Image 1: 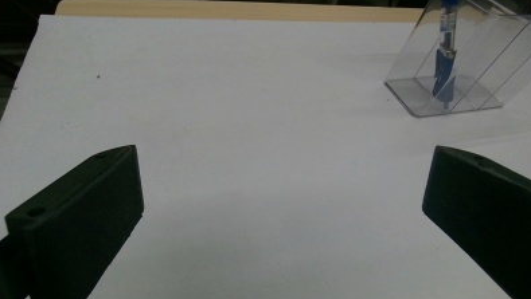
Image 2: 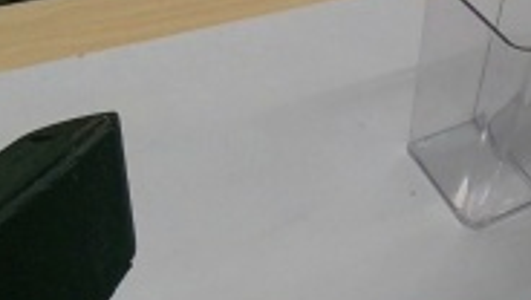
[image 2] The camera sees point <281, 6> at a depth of 42.3 centimetres.
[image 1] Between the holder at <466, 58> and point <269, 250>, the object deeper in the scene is the holder at <466, 58>.
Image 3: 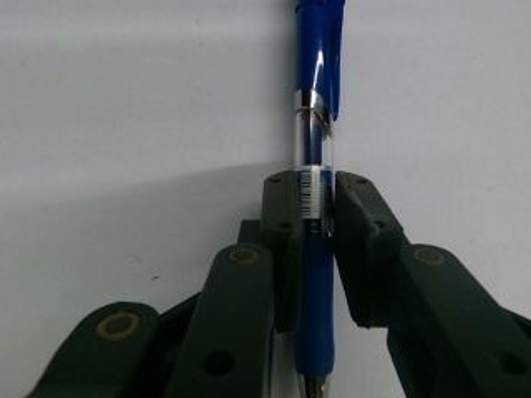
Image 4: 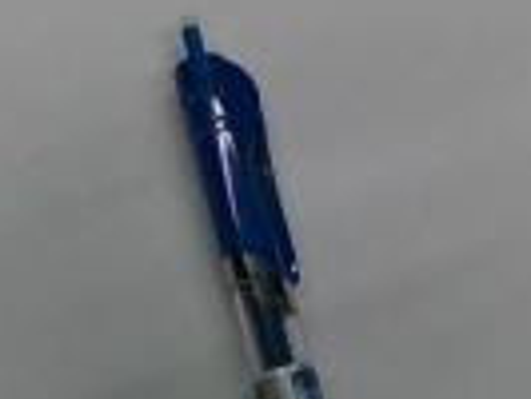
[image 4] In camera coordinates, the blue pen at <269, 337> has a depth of 16.1 centimetres.
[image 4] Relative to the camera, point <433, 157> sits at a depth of 18.4 centimetres.
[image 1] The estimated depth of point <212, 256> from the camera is 16.3 centimetres.
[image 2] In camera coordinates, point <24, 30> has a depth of 41.8 centimetres.
